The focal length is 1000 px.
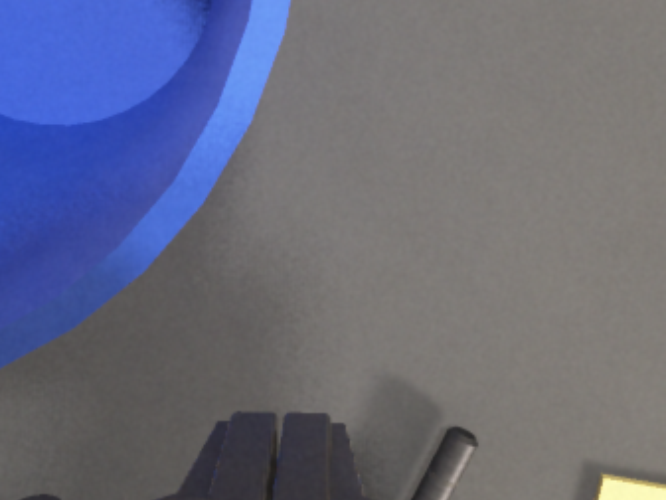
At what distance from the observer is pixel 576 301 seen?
189 mm

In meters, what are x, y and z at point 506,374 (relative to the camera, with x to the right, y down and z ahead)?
(0.033, 0.024, 0.192)

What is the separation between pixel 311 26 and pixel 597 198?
6.1cm

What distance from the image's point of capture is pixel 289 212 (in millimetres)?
185

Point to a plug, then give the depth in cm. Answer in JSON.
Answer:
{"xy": [443, 475], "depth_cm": 18.7}

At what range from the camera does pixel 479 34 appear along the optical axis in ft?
0.58

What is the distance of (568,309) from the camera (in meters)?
0.19

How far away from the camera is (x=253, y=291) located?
18.8 centimetres

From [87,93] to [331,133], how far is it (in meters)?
0.04

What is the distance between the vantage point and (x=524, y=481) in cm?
19.6

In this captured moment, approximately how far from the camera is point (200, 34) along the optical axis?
0.570ft

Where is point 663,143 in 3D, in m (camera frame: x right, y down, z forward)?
(0.060, -0.019, 0.183)

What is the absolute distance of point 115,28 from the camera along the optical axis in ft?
0.57

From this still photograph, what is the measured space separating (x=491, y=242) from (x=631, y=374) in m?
0.04
